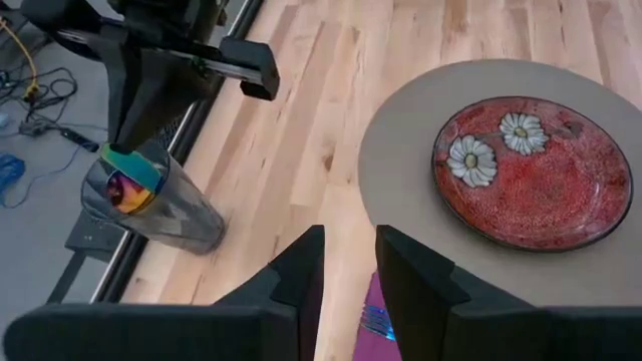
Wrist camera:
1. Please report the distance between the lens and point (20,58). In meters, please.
Around 2.126 meters.
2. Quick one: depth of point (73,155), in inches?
It's 66.2 inches away.
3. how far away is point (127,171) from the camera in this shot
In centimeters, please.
Roughly 28.5 centimeters.
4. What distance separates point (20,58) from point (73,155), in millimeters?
I'd say 1068 millimeters.
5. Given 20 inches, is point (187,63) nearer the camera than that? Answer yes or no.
yes
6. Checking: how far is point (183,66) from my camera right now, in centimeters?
That's 22.4 centimeters.
